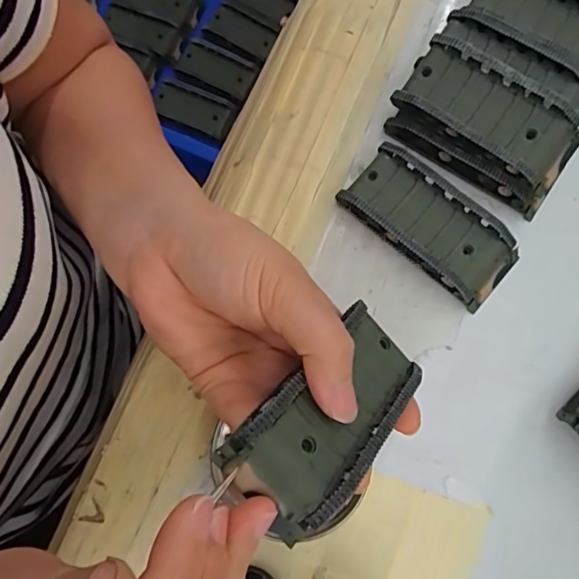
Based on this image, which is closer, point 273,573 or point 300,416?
point 300,416

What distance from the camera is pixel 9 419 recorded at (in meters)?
0.236

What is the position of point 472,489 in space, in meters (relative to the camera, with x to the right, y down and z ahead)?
(0.094, 0.103, 0.261)

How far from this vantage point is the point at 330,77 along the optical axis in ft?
0.988

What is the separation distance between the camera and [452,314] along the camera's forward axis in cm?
28.0

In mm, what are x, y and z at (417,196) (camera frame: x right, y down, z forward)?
(71, -51, 280)

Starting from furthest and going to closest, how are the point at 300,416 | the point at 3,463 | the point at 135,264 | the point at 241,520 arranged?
1. the point at 3,463
2. the point at 135,264
3. the point at 300,416
4. the point at 241,520

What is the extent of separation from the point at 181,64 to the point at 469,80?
1.273 feet

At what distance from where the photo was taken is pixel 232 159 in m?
0.294

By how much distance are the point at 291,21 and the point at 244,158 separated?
10.5 cm

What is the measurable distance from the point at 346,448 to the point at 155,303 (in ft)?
0.311

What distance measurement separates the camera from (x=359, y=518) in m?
0.258

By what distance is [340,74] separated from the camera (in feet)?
0.996

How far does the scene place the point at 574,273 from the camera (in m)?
0.287

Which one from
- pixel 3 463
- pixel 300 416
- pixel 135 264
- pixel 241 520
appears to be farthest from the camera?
pixel 3 463

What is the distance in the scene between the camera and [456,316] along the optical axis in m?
0.279

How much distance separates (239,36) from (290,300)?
0.480 m

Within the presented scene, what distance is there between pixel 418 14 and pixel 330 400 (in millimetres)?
256

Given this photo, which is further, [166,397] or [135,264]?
[166,397]

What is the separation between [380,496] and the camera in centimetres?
26.0

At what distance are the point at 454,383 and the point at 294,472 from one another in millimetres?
130

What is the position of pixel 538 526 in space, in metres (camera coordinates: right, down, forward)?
(0.127, 0.121, 0.258)

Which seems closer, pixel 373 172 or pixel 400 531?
pixel 400 531
